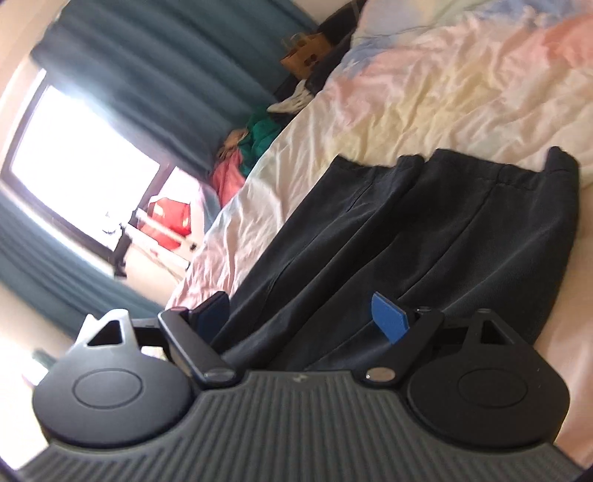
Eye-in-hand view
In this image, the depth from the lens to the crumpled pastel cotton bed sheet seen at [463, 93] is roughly 32.7 cm.
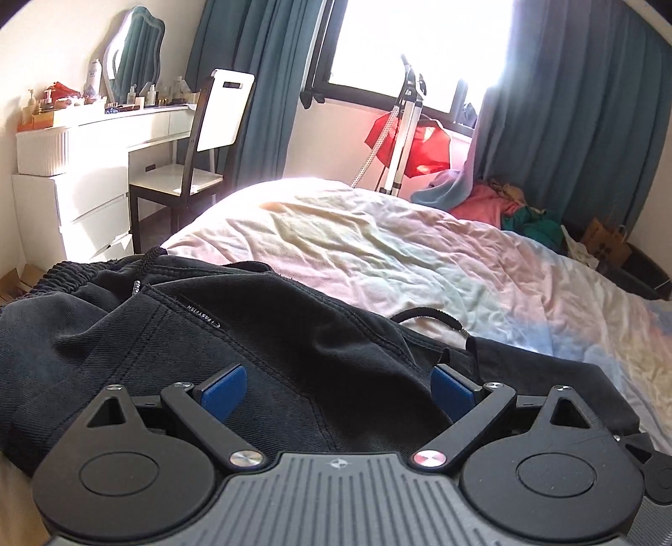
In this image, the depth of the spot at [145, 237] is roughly 163.9 cm.
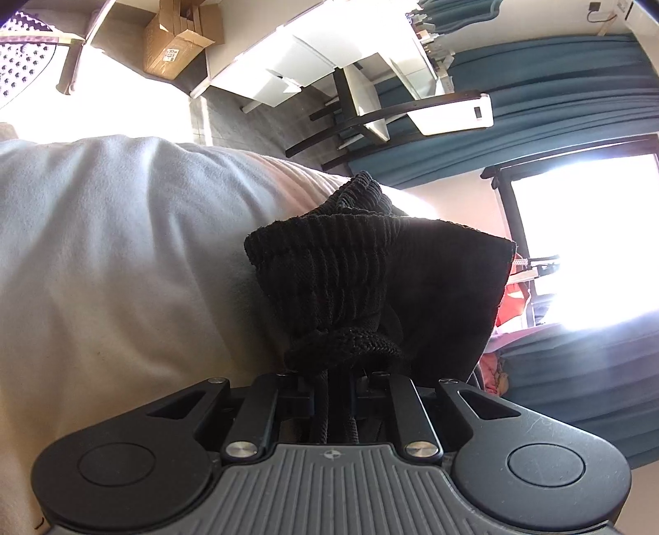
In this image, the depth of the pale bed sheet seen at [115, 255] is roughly 10.8 cm.
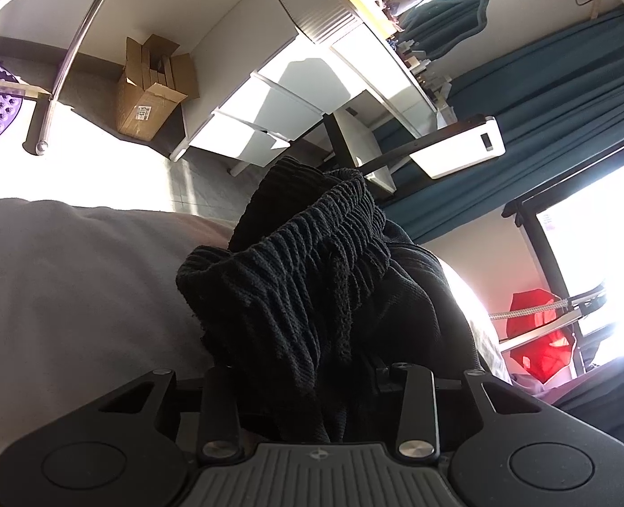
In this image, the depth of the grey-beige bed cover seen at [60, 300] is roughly 11.5 cm.
